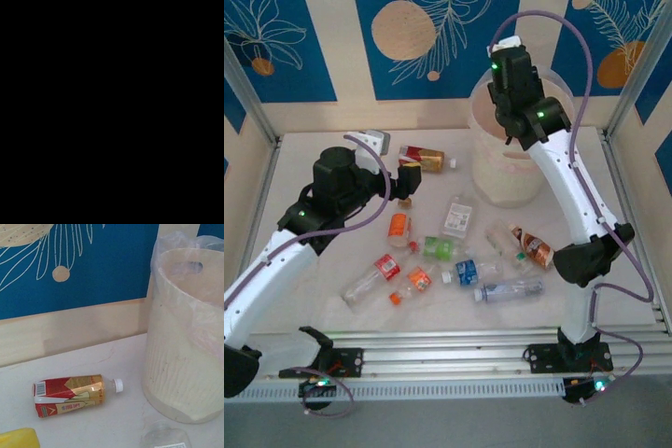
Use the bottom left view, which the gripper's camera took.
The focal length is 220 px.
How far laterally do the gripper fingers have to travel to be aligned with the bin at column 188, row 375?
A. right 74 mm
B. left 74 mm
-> A. right 74 mm
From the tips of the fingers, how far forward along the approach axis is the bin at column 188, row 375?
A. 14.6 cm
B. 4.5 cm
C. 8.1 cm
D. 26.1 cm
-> D. 26.1 cm
